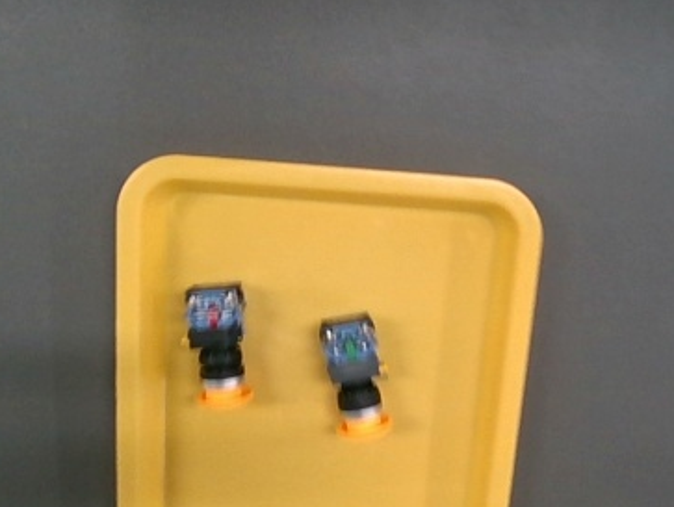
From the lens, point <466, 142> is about 0.48 metres away.
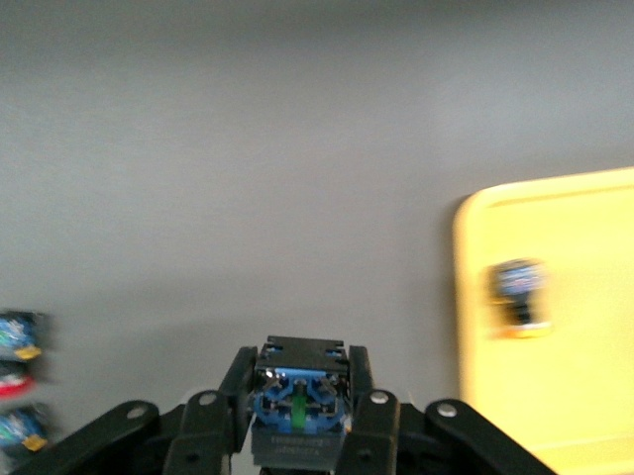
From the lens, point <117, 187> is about 0.38 metres away.
